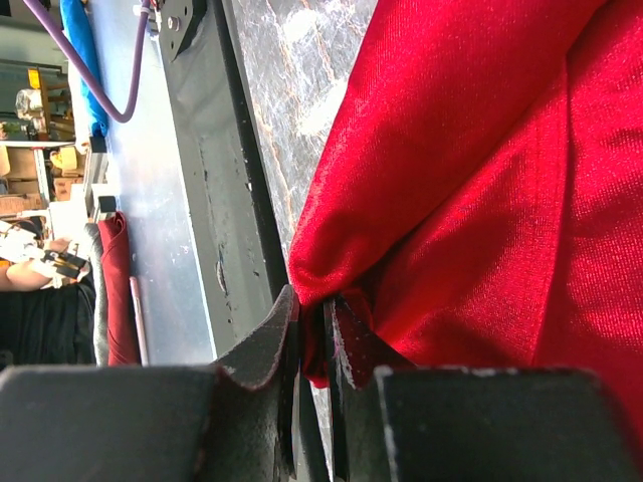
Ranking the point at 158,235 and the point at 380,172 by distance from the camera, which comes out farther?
the point at 158,235
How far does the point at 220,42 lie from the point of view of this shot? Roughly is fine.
~26 cm
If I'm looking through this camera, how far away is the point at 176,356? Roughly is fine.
~45 cm
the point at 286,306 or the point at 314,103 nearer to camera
the point at 286,306
